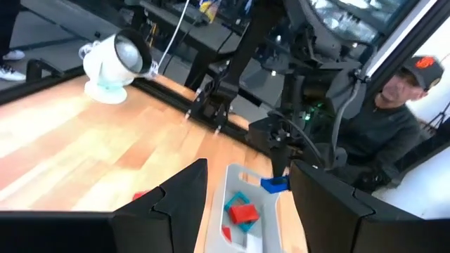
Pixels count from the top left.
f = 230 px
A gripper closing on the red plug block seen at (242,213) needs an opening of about 3.5 cm.
